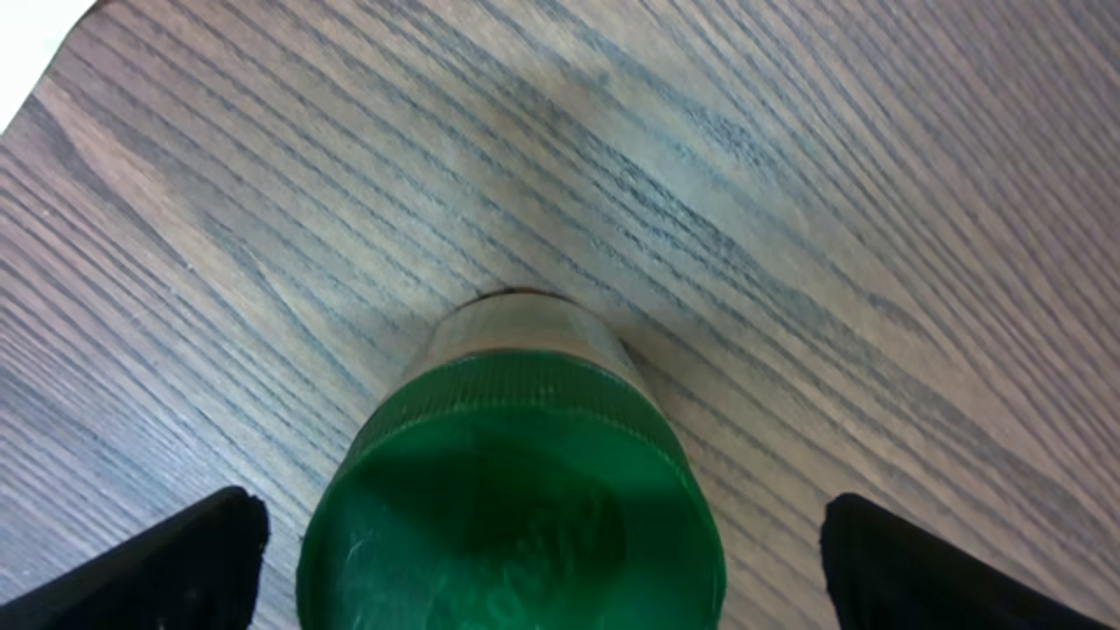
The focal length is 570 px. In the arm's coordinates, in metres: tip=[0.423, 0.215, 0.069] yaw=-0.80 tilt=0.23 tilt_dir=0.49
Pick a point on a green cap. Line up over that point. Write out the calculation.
Green cap: at (511, 517)
Spot straight below the gripper: (554, 520)
Offset right in the picture ≈ -0.006 m
Offset up in the picture ≈ 0.008 m
Picture right, in the arm's axes = (cos(yaw), sin(yaw)) = (cos(-0.80), sin(-0.80)) = (0.697, -0.717)
Picture up, in the arm's axes = (-sin(yaw), cos(yaw)) = (0.717, 0.697)
Move = offset right · picture right + offset up · picture up = -0.006 · (0.697, -0.717) + 0.008 · (0.717, 0.697) = (0.002, 0.010) m
Target = tip + move = (0.423, 0.215) + (0.002, 0.010) = (0.425, 0.225) m
Distance to move = √(0.002² + 0.010²) = 0.010 m
Lined up before the move (within 0.02 m)? 0.010 < 0.02, so yes
